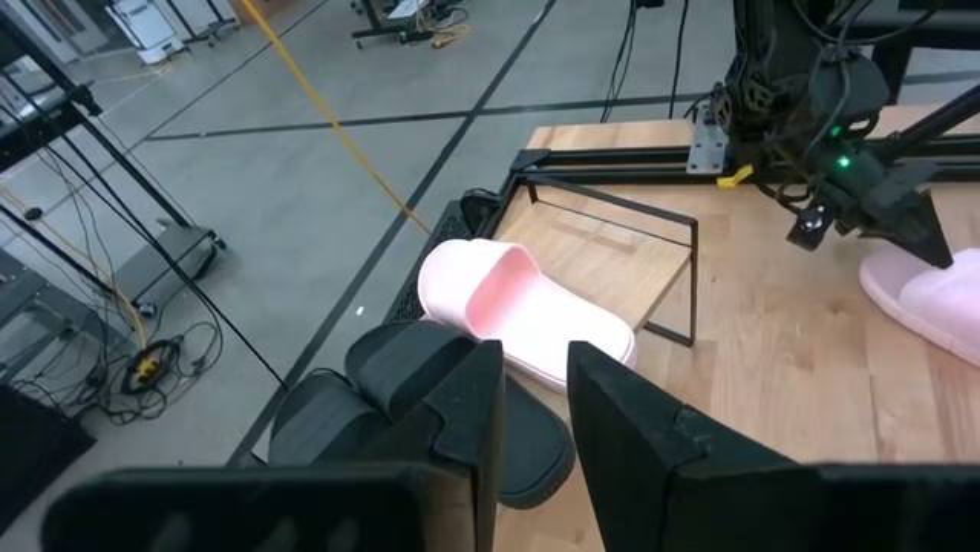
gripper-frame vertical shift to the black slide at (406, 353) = down: 147 millimeters
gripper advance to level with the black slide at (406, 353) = 280 millimeters
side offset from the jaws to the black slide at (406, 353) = left: 86 millimeters
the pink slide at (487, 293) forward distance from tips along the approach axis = 327 millimeters
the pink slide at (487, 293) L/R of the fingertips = left
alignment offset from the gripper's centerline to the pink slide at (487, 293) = left: 17 millimeters and down: 111 millimeters
